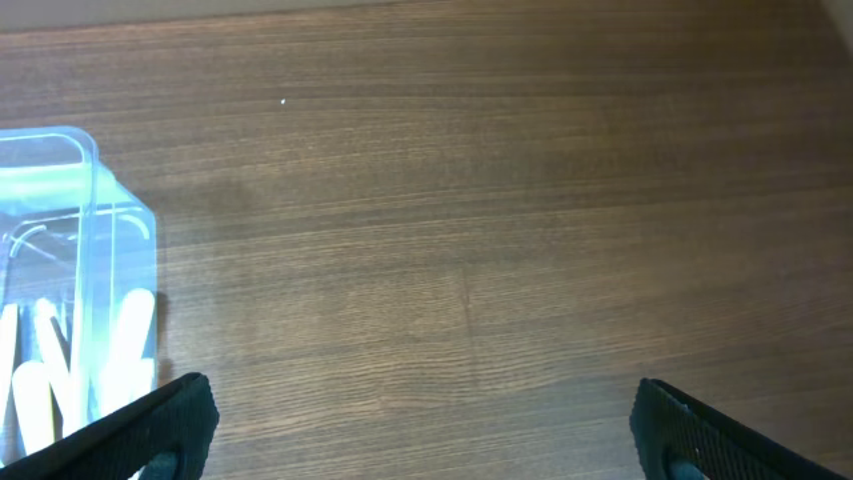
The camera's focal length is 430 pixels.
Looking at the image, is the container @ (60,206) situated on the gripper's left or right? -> left
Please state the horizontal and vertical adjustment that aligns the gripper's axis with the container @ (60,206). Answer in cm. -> left 28.2 and down 4.3
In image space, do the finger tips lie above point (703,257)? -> no
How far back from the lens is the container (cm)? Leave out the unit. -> 33.2
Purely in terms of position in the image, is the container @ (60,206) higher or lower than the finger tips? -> higher
